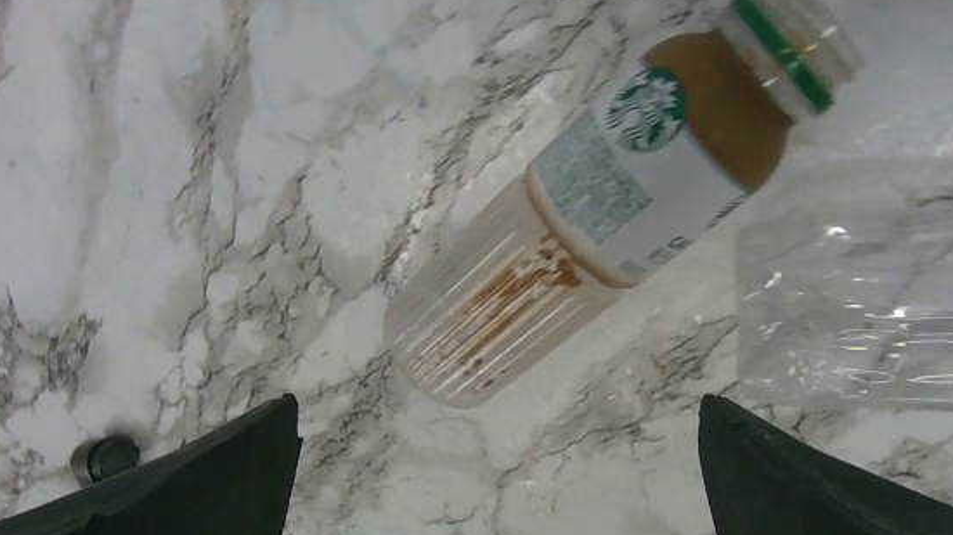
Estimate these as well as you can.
(1) To center the gripper on the bottle near (x=674, y=144), go left or right? Tell me briefly.
Solution: Right.
(2) How far ahead of the fingertips is the bottle near (x=674, y=144), measured along the gripper's pointing direction? Tell me briefly.
Solution: Around 7.3 centimeters to go.
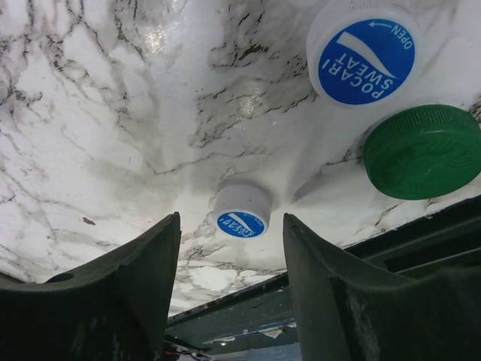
(3) To center the gripper on the cap near (x=423, y=153), go left or right? Tell me briefly.
Solution: Right.
